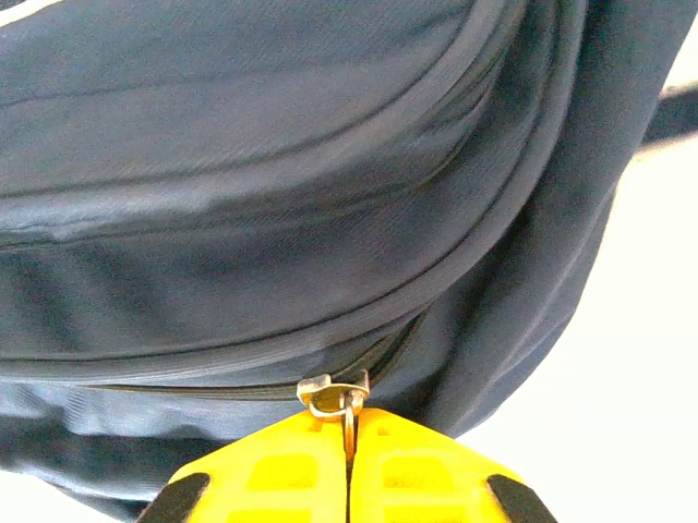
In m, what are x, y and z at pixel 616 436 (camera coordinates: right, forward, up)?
(0.114, 0.180, -0.073)

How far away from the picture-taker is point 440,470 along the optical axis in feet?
0.222

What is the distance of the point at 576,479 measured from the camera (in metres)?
0.184

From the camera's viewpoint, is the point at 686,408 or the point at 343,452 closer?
the point at 343,452

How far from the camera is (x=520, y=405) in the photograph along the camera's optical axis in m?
0.190

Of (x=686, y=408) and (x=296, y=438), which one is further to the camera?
(x=686, y=408)

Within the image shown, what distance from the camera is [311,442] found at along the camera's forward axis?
74mm

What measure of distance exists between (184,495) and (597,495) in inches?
7.55

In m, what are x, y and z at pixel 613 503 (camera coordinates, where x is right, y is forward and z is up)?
(0.113, 0.181, -0.102)

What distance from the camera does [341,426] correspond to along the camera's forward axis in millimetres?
80

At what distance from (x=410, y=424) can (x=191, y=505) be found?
4.1cm

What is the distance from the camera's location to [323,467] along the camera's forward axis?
0.066m

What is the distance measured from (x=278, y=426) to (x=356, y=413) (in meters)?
0.016

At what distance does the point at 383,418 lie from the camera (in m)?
0.083

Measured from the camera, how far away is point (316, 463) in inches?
2.67
